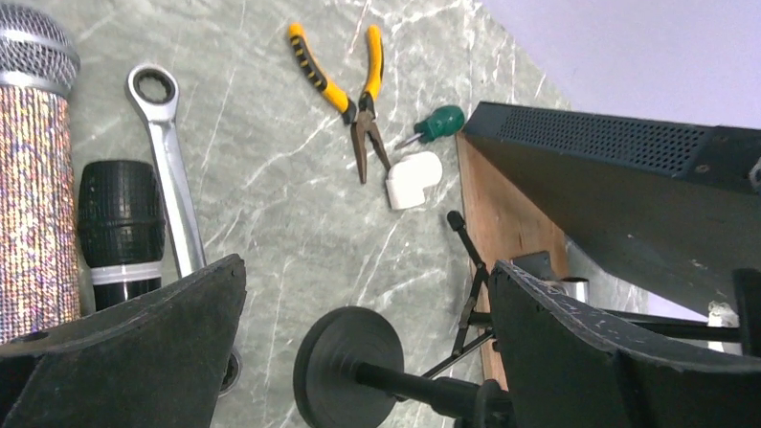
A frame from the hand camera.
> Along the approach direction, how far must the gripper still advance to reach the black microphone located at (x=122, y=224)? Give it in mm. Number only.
60
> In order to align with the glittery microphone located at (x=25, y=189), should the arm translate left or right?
left
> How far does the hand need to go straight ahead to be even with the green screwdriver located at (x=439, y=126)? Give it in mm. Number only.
278
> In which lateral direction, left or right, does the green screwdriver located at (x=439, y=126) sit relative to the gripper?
right
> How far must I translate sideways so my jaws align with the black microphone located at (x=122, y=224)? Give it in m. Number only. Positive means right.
-0.142
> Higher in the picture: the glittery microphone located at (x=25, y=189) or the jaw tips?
the glittery microphone located at (x=25, y=189)
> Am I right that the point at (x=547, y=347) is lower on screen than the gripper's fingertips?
yes
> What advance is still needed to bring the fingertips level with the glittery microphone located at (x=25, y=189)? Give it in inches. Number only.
2.4
